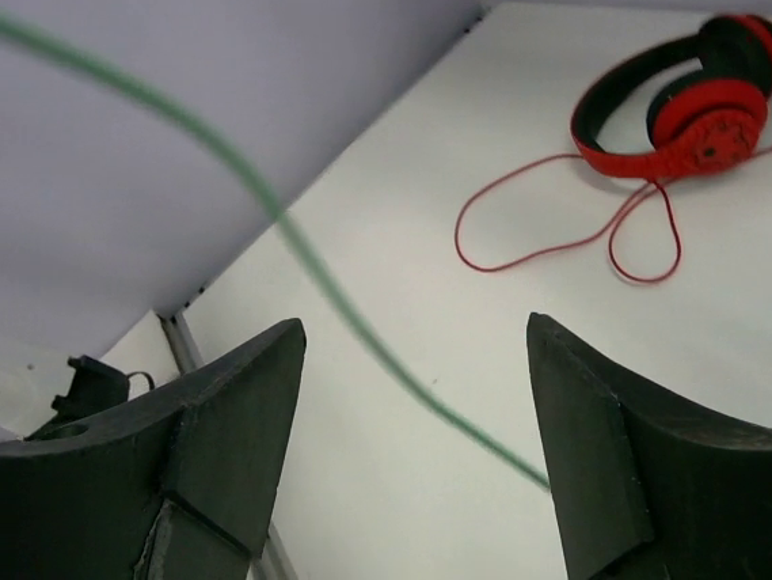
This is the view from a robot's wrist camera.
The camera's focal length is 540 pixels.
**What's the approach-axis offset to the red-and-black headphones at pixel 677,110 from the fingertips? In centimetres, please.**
28.0

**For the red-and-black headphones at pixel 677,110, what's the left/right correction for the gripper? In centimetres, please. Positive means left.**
-20.1

